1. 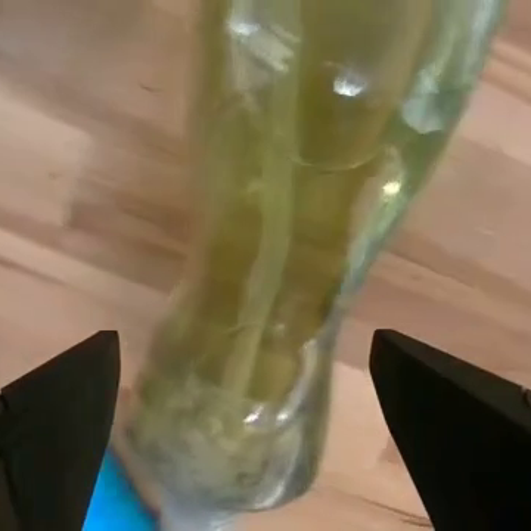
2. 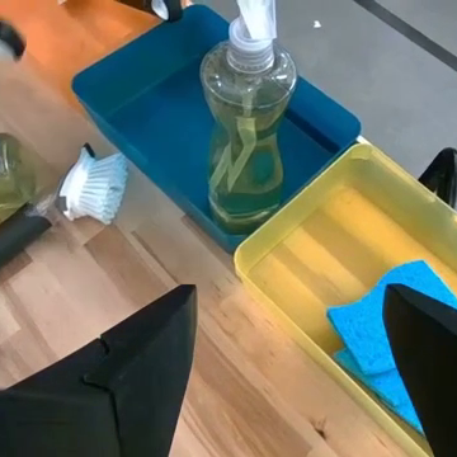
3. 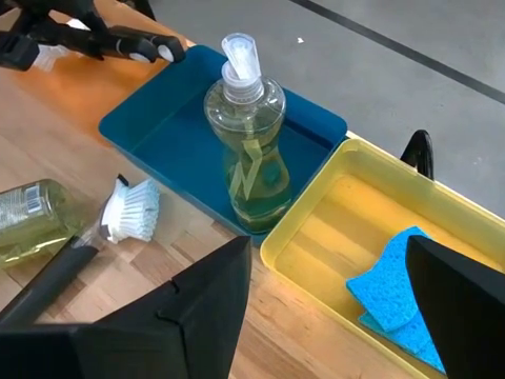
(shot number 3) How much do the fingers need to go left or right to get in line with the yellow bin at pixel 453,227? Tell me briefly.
Best guess: 17cm right.
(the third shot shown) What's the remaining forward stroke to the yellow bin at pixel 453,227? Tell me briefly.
Around 28cm forward.
